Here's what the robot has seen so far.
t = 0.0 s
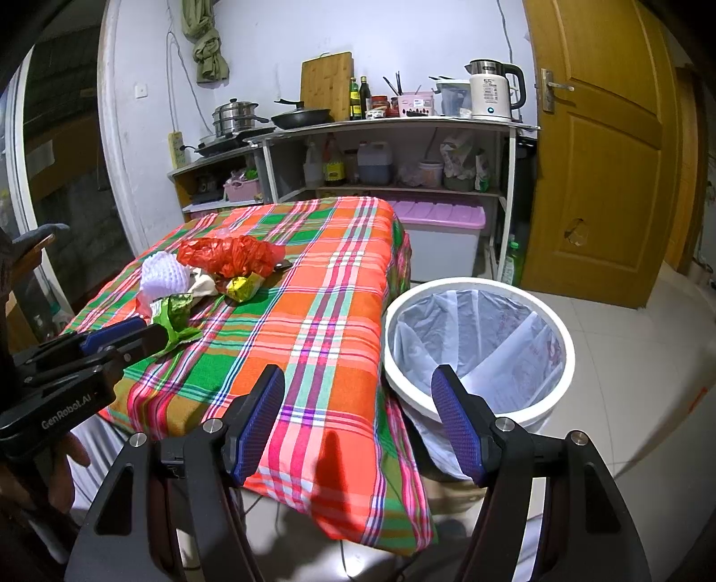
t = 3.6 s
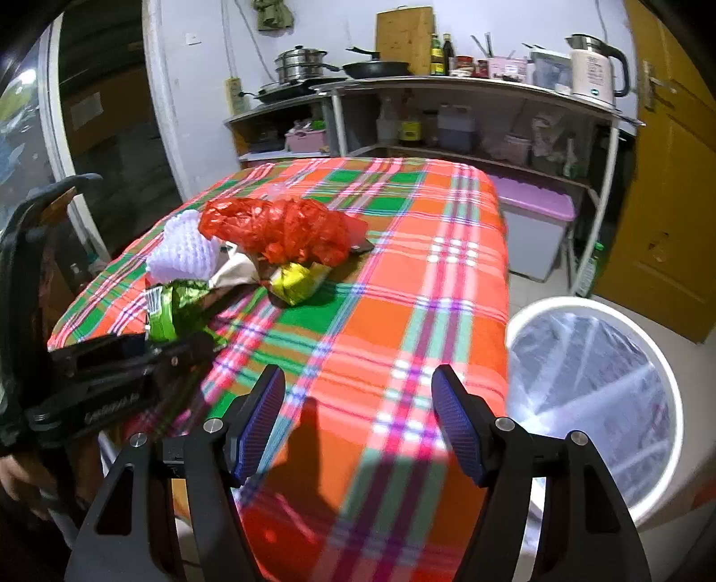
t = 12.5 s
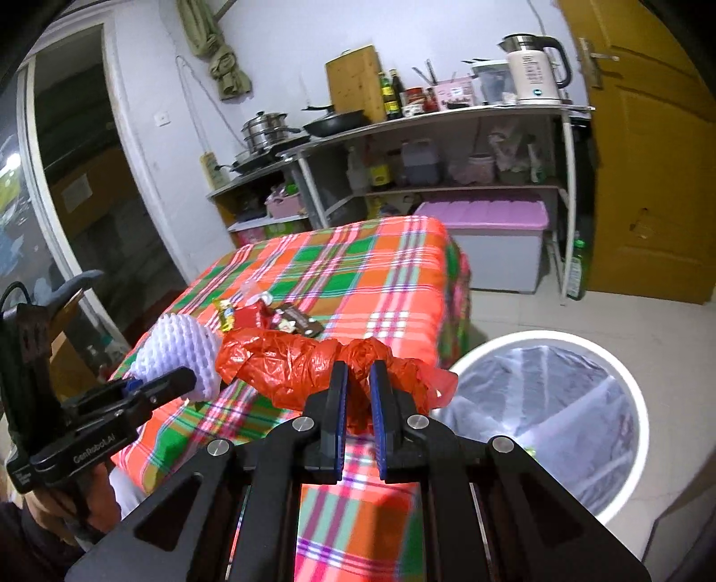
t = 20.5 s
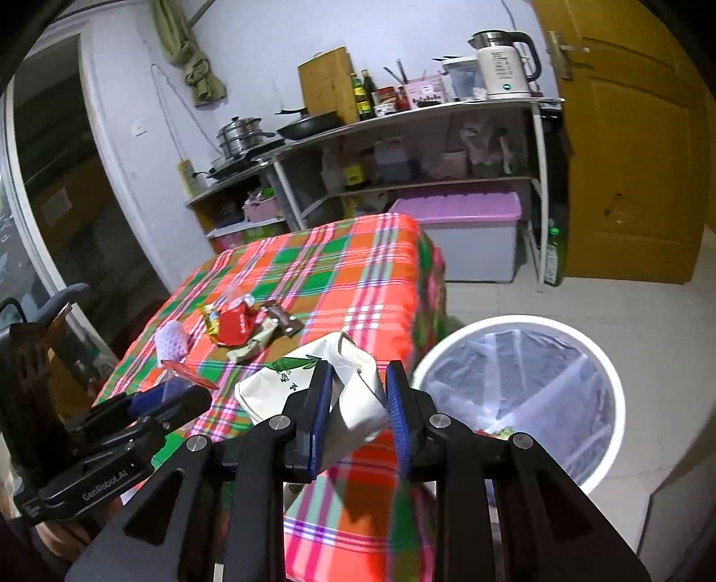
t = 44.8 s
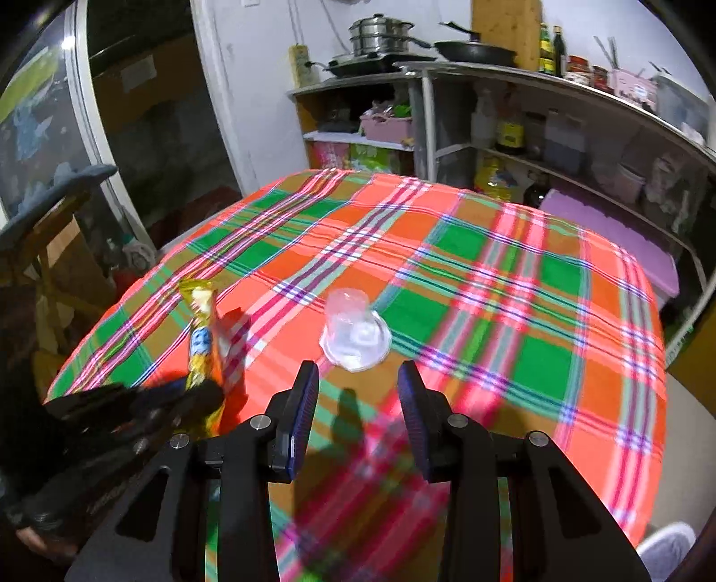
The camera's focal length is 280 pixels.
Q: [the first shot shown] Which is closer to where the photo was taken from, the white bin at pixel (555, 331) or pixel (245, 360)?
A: pixel (245, 360)
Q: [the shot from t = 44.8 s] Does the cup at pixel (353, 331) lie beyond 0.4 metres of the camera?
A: no
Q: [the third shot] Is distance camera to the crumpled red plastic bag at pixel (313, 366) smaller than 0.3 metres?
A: yes
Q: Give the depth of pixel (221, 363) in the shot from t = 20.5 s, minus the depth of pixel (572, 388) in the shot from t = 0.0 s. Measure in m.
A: -0.335 metres
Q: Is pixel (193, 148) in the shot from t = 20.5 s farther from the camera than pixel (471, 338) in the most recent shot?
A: yes
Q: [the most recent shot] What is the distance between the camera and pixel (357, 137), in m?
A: ~1.002 metres
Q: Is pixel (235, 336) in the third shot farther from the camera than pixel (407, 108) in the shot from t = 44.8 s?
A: no
